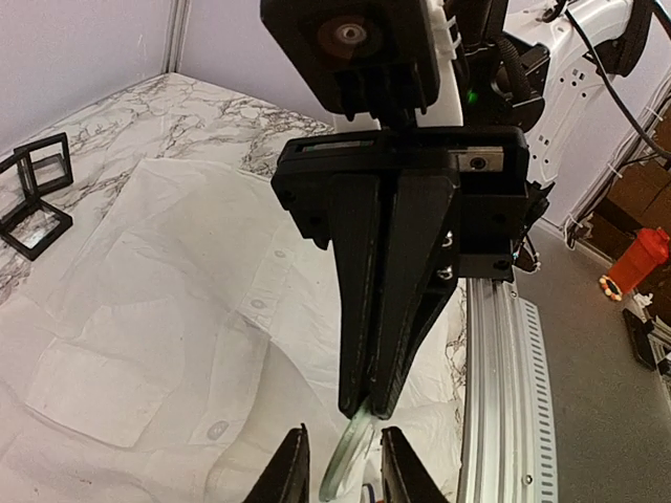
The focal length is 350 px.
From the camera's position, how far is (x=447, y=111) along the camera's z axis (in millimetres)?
124

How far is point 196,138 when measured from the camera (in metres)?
0.507

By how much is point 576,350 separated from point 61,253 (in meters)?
0.683

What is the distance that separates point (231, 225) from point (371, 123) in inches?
11.76

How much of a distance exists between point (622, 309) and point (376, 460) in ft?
2.168

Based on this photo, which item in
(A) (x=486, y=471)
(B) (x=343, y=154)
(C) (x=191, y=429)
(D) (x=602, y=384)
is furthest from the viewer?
(D) (x=602, y=384)

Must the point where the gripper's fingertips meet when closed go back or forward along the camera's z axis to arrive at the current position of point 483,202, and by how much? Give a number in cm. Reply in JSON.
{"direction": "forward", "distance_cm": 3.9}

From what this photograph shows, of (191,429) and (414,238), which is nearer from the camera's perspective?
(414,238)

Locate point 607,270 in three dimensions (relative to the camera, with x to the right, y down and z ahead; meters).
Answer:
(0.635, 0.030, 0.685)

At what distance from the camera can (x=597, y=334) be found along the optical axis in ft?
1.613

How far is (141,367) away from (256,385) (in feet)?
0.324

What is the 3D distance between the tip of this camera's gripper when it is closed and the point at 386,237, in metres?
0.065

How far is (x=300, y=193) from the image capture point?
5.40 inches

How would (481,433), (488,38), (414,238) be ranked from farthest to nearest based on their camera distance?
1. (481,433)
2. (488,38)
3. (414,238)

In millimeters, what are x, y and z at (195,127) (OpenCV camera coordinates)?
(-247, -220, 533)

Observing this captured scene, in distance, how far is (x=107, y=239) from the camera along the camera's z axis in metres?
0.325

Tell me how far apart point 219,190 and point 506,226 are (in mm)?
384

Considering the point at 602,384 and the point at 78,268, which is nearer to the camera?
the point at 78,268

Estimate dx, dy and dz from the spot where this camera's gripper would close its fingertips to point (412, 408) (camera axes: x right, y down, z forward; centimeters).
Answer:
(6.5, 8.8, 21.5)

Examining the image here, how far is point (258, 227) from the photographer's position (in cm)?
40.9

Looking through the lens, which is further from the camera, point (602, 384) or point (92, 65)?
point (92, 65)

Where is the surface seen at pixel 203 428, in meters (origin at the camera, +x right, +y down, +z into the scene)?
(-0.106, 0.130, 0.236)

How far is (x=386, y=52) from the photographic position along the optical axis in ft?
0.252

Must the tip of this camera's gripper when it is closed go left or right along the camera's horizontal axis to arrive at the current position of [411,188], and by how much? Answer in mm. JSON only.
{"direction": "right", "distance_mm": 21}

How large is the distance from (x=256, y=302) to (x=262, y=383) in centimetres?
8.5

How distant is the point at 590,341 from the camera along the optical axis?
0.472 meters

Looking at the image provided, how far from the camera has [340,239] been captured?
0.113 metres
